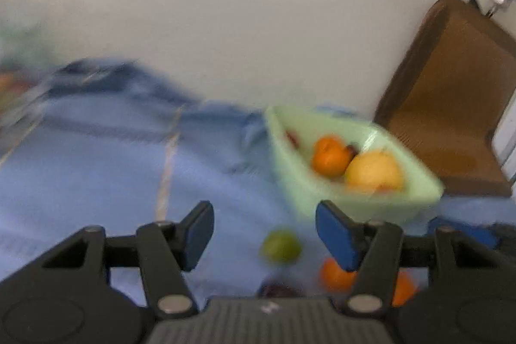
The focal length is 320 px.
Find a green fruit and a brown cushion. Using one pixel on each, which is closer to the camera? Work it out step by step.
Green fruit: pixel (281, 245), depth ≈ 21.9 cm
Brown cushion: pixel (451, 96), depth ≈ 48.6 cm
Compare the depths: 21.9 < 48.6
Closer to the camera: green fruit
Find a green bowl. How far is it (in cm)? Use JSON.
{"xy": [305, 182], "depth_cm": 25.3}
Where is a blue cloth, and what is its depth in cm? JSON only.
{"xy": [89, 165], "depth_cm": 24.9}
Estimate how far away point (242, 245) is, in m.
0.234
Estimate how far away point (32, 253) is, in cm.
15.4
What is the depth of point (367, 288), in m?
0.066
